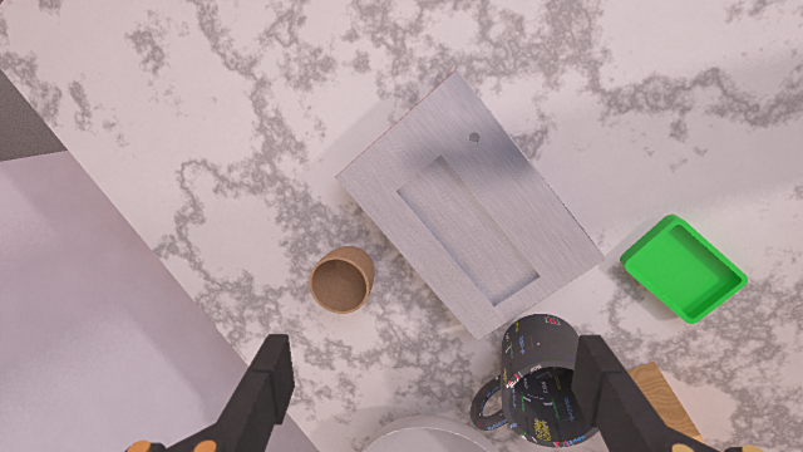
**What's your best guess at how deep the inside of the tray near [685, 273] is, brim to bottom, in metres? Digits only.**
0.009

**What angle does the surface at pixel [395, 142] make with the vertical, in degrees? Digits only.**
90

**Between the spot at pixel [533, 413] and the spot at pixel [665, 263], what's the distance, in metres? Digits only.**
0.150

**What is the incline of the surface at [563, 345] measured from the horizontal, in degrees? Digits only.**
88

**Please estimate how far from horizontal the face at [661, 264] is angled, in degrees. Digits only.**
0

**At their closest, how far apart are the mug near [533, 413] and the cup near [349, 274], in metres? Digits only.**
0.113

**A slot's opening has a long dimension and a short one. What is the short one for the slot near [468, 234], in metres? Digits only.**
0.041

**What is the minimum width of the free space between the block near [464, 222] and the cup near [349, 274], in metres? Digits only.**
0.027

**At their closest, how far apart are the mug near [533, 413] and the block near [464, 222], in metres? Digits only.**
0.017

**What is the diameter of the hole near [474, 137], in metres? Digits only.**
0.007

